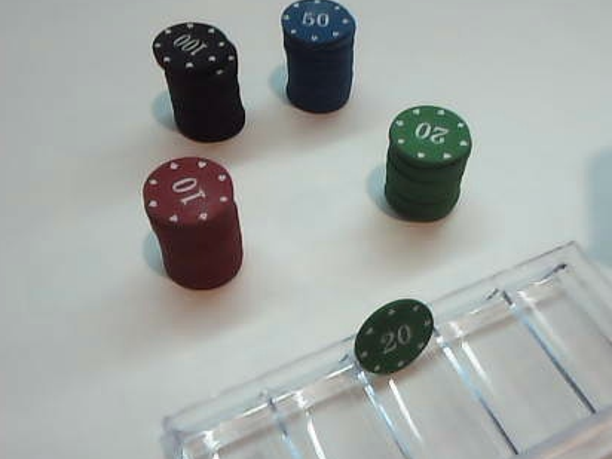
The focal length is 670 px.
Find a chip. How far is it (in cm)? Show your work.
Pixel: (395, 333)
Opposite edges: (362, 367), (424, 305)
Apparent size = sqrt((424 - 362)^2 + (367 - 305)^2) = 88 px
Physical size ≈ 3.7 cm
Depth = focal length * physical size / apparent size = 670 * 3.7 / 88 = 28.2 cm
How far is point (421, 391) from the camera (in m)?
0.30
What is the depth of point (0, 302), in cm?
31.2
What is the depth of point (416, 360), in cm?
30.6
